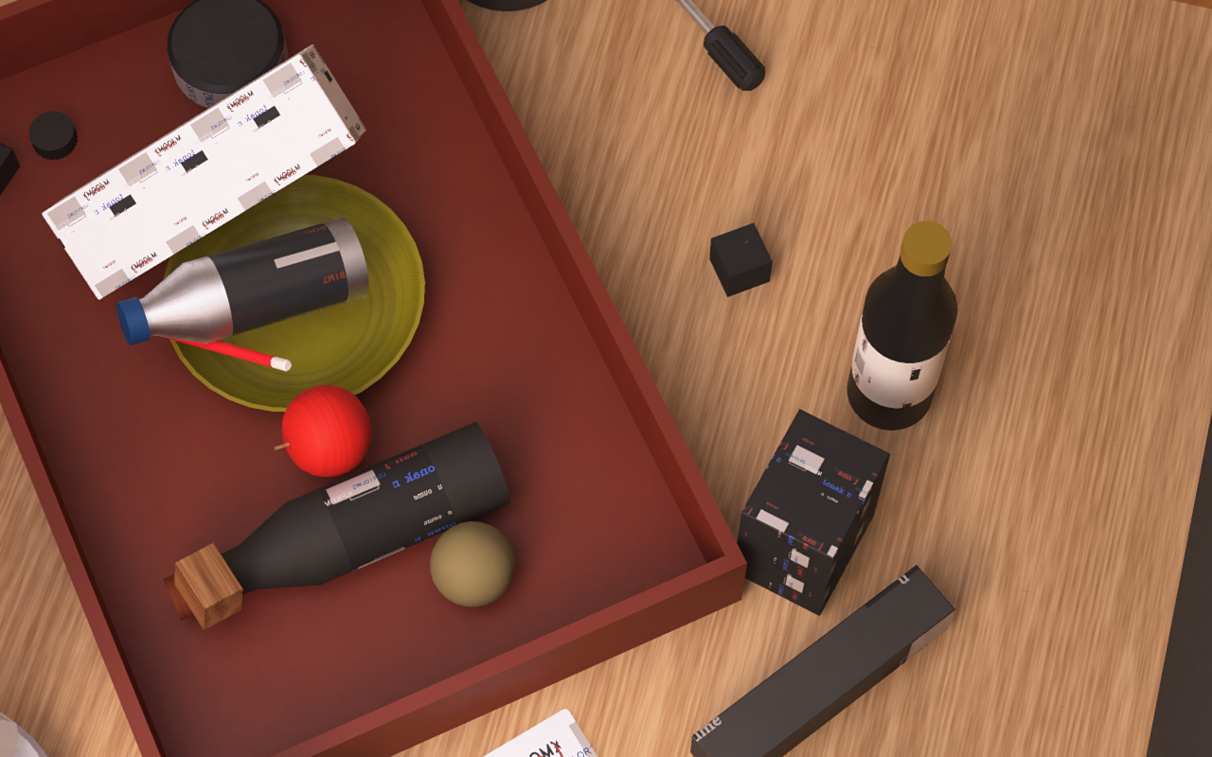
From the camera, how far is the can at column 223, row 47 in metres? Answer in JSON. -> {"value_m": 1.85}
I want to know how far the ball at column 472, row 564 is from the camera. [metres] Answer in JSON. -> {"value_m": 1.67}
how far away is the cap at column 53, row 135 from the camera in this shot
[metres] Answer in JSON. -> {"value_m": 1.84}
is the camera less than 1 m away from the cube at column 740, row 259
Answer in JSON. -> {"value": false}
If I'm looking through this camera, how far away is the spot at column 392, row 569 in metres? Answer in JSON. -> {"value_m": 1.72}
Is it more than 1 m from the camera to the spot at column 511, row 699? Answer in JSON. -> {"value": true}
